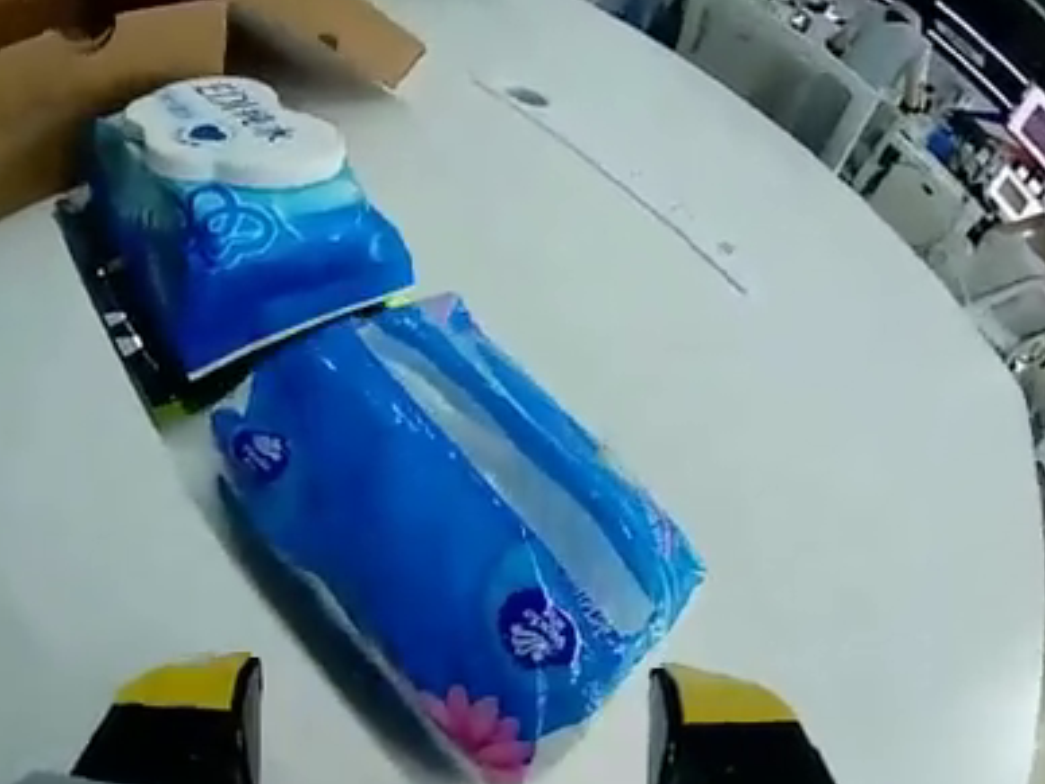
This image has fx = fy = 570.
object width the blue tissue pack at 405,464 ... 3.2 inches
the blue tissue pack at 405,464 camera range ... 5.3 inches
